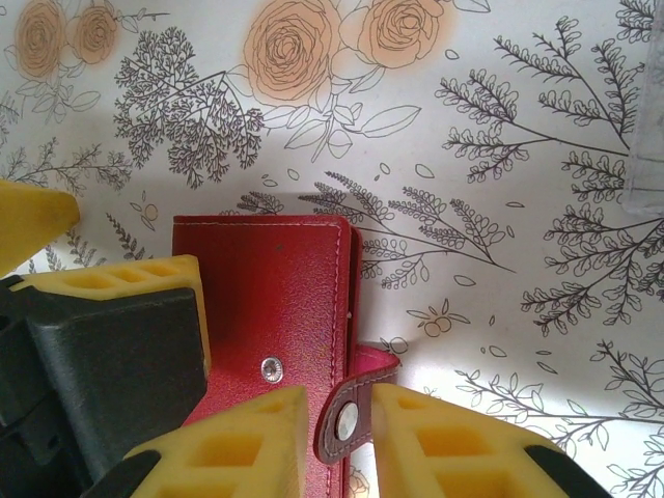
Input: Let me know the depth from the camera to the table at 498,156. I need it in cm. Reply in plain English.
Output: About 12.2 cm.
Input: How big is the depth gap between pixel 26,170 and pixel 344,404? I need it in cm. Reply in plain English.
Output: About 10.2 cm further away.
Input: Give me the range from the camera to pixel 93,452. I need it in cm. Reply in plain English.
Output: I'd estimate 9.6 cm.
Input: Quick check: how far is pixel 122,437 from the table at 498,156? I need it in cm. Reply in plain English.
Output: Looks like 12.8 cm.
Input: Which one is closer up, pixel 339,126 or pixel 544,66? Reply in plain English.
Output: Pixel 544,66, by the look of it.
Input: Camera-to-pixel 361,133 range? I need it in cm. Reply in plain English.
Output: Depth: 13.8 cm.
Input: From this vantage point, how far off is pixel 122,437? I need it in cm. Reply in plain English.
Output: 9.9 cm, roughly.
